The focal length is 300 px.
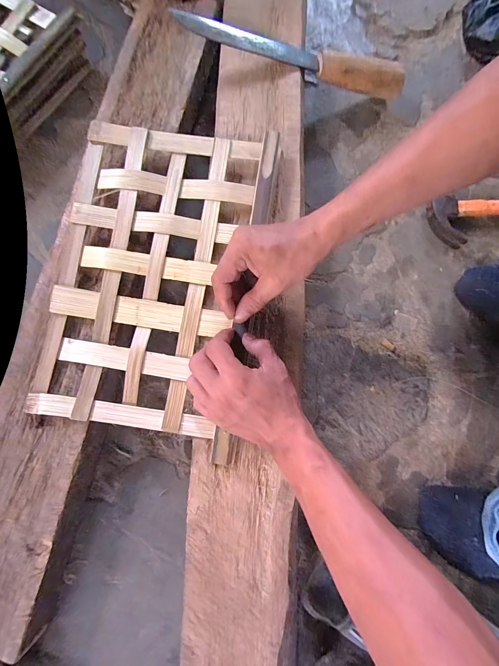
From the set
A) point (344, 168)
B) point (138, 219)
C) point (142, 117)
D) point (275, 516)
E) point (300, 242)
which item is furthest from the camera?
point (344, 168)

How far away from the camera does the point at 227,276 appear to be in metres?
0.279

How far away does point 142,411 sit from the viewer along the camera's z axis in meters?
0.325

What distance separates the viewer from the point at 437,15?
0.498m

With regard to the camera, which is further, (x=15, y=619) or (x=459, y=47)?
(x=459, y=47)

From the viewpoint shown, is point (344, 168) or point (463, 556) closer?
point (463, 556)

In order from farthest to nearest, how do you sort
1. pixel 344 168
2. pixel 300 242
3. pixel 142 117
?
pixel 344 168
pixel 142 117
pixel 300 242

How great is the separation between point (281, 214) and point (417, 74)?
0.365 metres

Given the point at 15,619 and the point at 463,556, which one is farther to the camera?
the point at 463,556

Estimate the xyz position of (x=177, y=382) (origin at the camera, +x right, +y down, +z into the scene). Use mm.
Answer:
(-80, 55, 331)

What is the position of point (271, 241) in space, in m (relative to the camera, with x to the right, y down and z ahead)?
(0.020, -0.082, 0.268)

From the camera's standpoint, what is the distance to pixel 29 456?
32.3cm

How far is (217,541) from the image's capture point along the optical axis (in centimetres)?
30.4

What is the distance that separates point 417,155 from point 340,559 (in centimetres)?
31.8

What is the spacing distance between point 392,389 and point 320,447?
0.183 m

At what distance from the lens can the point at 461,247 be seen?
0.423 m

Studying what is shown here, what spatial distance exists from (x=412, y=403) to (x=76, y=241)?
1.521ft

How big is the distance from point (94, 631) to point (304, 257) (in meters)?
0.467

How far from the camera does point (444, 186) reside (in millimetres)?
261

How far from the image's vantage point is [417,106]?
468mm

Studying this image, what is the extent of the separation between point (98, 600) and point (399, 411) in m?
0.421

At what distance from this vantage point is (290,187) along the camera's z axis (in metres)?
0.381

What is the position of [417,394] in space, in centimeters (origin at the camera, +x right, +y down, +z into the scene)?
(21.9, 8.0, 39.0)
